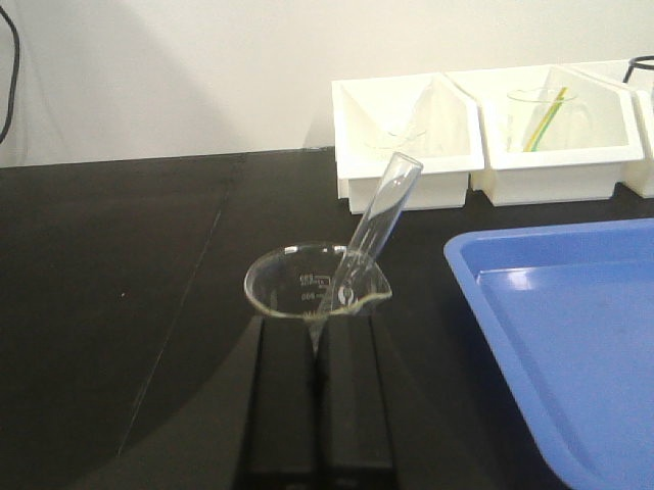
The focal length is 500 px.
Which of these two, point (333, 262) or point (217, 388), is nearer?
point (217, 388)

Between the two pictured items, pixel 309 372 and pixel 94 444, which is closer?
pixel 309 372

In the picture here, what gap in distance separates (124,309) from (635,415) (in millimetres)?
386

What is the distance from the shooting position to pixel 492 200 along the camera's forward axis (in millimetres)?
558

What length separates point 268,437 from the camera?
0.08m

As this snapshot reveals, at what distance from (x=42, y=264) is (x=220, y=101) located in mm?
377

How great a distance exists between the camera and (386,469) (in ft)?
0.22

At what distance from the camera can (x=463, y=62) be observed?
74.7 centimetres

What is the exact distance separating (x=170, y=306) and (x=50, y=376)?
0.10 metres

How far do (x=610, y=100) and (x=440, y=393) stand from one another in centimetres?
40.5

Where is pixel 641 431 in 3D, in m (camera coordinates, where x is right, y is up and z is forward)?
(0.187, -0.116, 0.283)

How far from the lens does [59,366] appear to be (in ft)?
1.25

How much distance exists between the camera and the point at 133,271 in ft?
1.64

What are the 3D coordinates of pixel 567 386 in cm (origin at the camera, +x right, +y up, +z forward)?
(16.2, -10.1, 31.8)

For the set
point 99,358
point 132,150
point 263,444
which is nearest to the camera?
point 263,444

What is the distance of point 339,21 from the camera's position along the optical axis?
28.70 inches

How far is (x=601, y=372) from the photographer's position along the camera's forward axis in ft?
1.07

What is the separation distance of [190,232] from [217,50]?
1.081ft

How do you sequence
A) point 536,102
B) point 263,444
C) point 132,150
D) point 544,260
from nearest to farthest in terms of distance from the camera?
point 263,444 → point 544,260 → point 536,102 → point 132,150

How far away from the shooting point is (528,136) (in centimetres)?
59.8

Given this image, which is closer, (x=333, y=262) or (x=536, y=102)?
(x=333, y=262)

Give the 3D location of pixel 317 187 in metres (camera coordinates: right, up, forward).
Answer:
(0.007, 0.052, 0.655)

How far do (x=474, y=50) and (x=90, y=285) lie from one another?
61.0 cm
